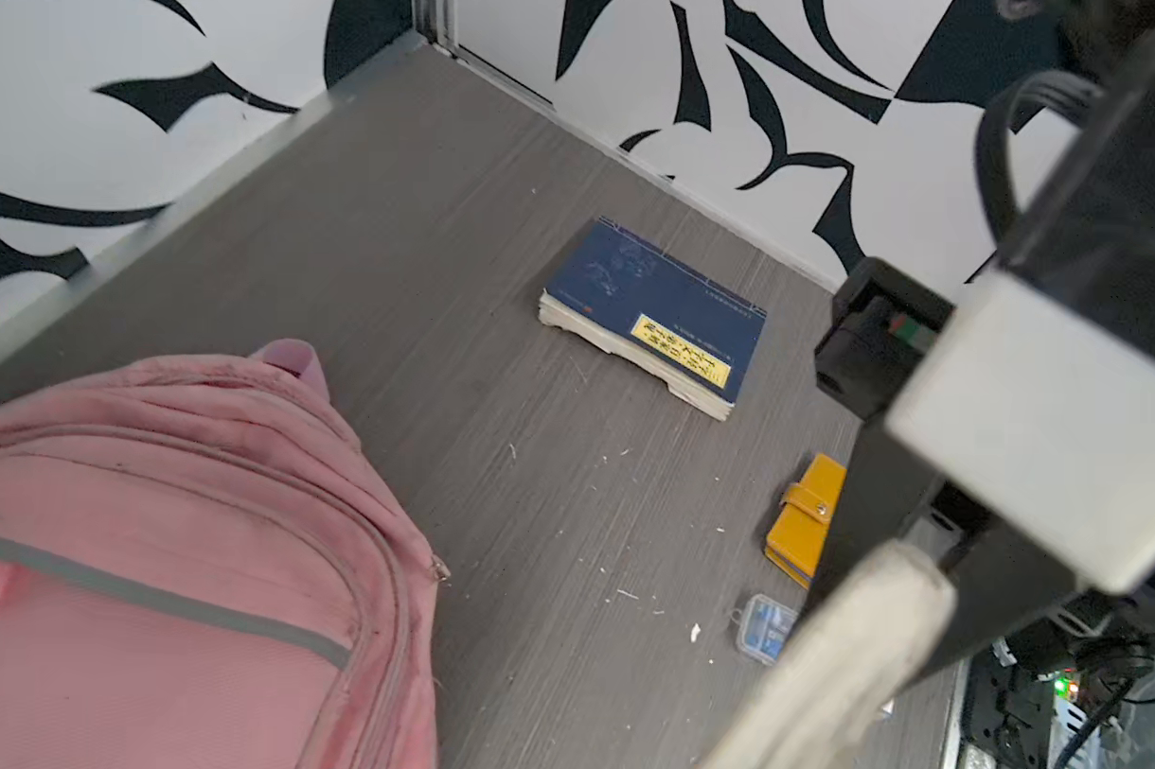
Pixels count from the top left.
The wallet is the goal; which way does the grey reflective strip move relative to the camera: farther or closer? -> farther
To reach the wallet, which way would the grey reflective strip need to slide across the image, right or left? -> right
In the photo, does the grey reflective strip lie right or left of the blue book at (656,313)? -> left
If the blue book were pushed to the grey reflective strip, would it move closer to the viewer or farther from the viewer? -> closer
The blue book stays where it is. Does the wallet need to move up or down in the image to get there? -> up
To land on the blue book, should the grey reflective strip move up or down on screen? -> up
